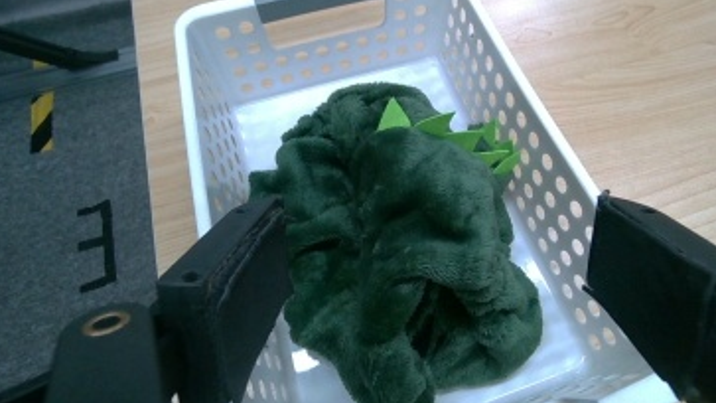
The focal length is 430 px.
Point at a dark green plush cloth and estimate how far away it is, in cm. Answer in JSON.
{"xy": [413, 307], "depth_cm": 16.2}
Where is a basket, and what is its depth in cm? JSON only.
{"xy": [419, 50], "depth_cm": 31.3}
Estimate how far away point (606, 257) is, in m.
0.092
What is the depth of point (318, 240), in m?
0.222
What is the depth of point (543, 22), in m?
0.350
